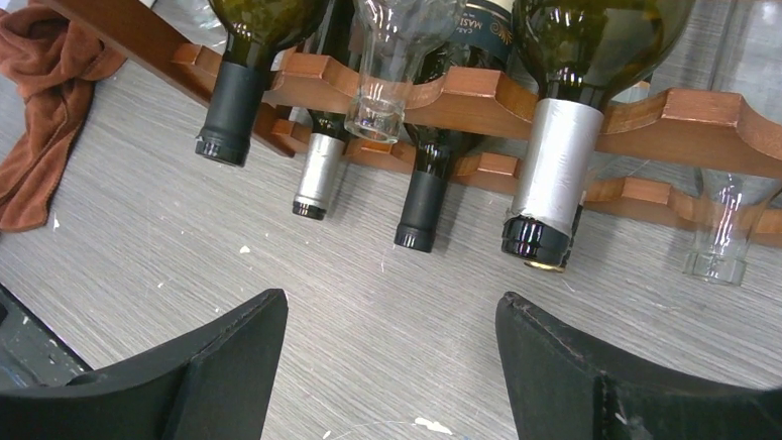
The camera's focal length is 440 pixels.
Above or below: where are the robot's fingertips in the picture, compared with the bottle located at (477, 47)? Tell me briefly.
In the picture, the robot's fingertips are below the bottle located at (477, 47).
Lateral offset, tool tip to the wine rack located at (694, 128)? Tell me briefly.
Roughly 124 mm right.
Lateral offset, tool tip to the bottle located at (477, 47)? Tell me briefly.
Roughly 57 mm right.
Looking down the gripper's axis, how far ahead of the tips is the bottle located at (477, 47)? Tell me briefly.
202 mm more.
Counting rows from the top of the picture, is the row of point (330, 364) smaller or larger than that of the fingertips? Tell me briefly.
The row number is larger for point (330, 364).
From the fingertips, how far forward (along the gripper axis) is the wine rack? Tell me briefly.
That'd be 67 mm.
